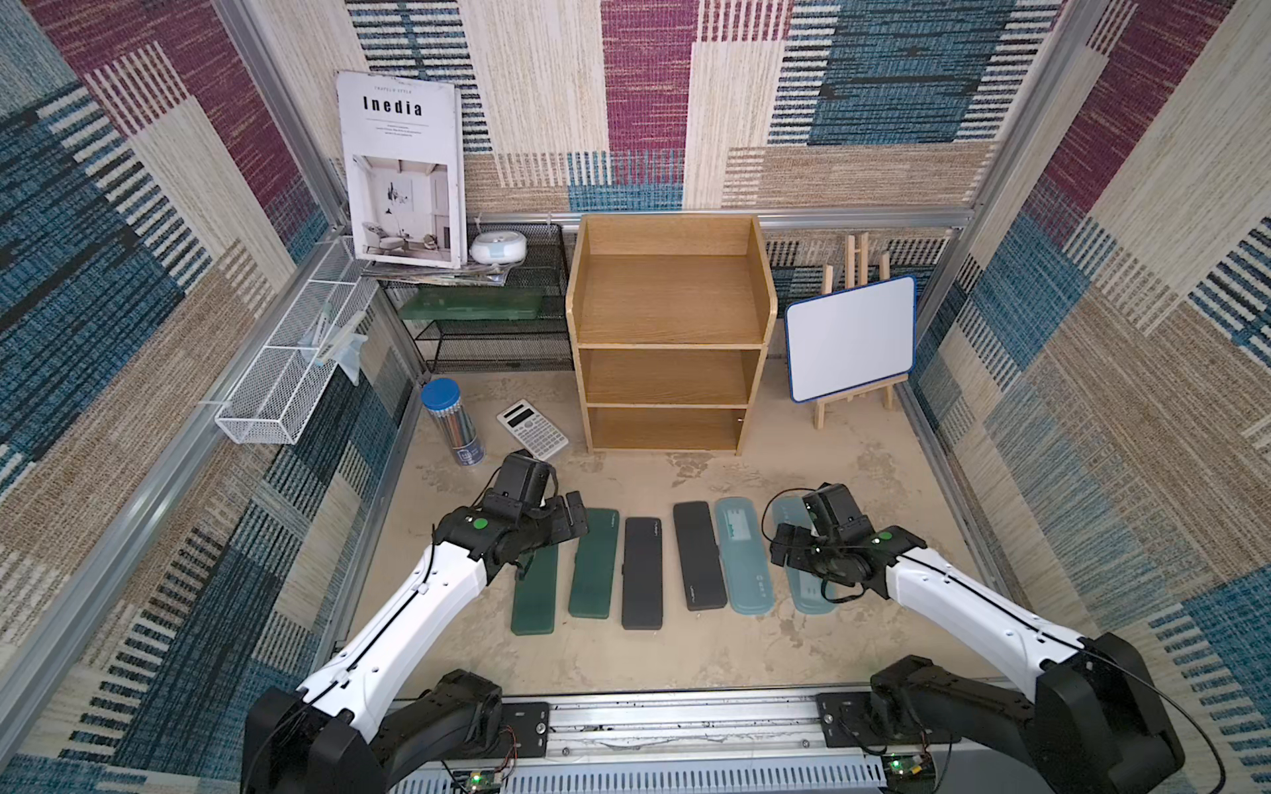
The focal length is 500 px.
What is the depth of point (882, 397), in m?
1.126
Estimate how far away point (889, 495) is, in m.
1.003
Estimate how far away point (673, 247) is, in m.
0.957
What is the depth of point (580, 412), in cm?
95.0
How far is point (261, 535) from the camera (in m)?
0.753
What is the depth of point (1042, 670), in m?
0.434
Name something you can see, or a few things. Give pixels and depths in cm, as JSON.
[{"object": "white calculator", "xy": [521, 418], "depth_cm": 112.2}, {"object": "small whiteboard on easel", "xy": [839, 342], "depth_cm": 100.5}, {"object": "white Inedia magazine", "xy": [404, 135], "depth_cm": 77.2}, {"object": "green tray on rack", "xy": [426, 302], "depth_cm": 100.9}, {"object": "blue-lidded pencil tube", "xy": [442, 396], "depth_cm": 90.8}, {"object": "white wire mesh basket", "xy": [273, 397], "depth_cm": 72.0}]
